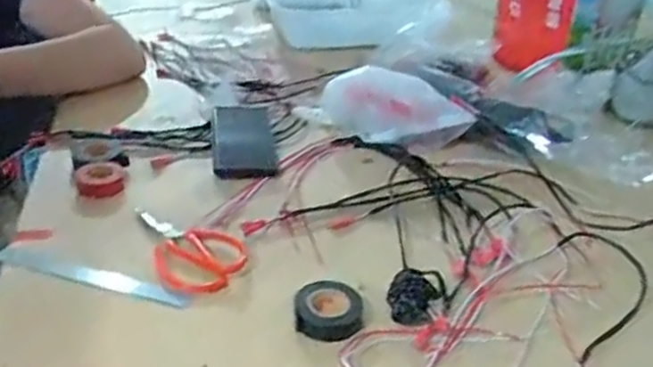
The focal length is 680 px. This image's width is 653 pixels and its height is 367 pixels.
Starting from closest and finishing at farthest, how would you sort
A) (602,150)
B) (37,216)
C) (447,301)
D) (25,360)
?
(25,360) → (447,301) → (37,216) → (602,150)

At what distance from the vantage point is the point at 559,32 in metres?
1.03

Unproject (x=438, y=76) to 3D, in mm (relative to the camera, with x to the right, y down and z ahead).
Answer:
(165, -159, 1005)

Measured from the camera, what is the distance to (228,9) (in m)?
1.39

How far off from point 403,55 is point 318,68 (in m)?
0.15

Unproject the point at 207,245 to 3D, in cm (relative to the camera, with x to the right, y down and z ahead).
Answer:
(-11.8, 6.1, 67.2)

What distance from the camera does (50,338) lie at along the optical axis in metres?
0.57

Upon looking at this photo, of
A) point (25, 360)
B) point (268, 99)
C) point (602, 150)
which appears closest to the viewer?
point (25, 360)

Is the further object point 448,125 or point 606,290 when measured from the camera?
point 448,125

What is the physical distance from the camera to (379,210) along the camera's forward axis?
2.410 ft

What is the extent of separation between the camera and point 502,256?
2.200 ft

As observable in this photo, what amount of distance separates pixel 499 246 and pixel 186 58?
67.7cm

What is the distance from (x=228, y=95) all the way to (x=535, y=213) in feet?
1.49

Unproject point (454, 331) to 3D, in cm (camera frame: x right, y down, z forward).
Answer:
(10.9, 12.6, 57.8)

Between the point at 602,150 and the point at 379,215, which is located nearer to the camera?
the point at 379,215

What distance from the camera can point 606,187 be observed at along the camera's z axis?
831 millimetres

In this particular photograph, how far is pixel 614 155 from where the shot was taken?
862mm

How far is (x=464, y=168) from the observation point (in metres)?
0.86

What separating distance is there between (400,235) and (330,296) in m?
0.13

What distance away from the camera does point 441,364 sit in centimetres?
55.8

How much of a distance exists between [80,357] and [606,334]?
443 millimetres

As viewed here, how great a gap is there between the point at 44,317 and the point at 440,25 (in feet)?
2.79

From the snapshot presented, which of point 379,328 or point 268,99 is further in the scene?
point 268,99
